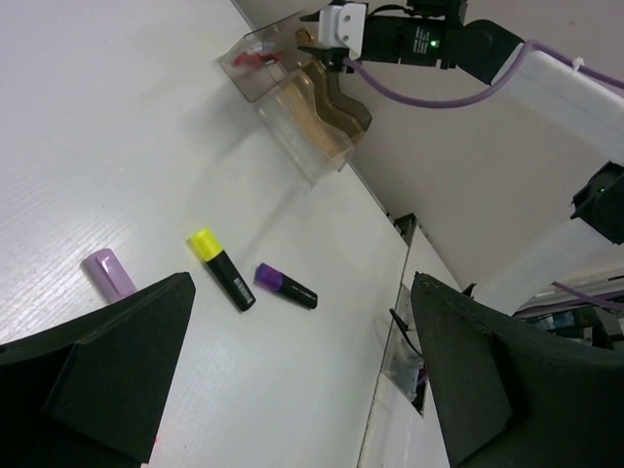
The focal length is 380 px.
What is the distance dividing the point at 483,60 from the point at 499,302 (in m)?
0.332

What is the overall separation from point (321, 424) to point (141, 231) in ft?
1.034

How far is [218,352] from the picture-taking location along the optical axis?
1.321ft

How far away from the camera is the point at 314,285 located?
0.556m

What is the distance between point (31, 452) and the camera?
70mm

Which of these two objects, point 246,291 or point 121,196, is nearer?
point 121,196

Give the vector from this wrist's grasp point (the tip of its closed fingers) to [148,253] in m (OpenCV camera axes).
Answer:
(-0.161, 0.000, 0.232)

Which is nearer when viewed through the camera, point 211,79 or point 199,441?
point 199,441

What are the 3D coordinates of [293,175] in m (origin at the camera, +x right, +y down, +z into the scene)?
(-0.035, -0.094, 0.609)

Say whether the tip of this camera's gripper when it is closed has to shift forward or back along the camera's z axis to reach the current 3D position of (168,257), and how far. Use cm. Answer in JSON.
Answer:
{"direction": "forward", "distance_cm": 24.7}

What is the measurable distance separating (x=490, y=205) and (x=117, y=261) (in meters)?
0.737

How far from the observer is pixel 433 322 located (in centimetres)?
12.2

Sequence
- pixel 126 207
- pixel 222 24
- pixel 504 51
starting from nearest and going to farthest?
pixel 126 207 → pixel 504 51 → pixel 222 24

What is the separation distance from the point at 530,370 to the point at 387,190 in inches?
32.67

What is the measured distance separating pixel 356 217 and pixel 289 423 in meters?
0.384

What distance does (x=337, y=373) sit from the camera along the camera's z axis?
52.9cm

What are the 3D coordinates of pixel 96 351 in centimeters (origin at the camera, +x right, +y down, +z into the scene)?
(-5.0, 2.7, 8.6)

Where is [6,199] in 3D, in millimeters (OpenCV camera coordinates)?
(-250, -28, 305)

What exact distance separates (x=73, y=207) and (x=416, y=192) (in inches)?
27.00

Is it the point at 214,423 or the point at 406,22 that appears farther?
the point at 406,22

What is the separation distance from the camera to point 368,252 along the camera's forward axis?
0.700 meters

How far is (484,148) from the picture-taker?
0.751m

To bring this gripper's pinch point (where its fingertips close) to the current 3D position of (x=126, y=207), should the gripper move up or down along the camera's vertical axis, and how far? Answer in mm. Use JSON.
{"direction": "up", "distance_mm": 45}

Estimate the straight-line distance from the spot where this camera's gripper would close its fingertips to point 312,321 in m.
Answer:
0.392

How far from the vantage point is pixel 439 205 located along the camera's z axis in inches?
33.85

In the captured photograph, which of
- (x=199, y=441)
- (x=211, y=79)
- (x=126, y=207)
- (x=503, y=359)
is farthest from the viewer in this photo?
(x=211, y=79)

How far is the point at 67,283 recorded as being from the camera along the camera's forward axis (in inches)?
12.53
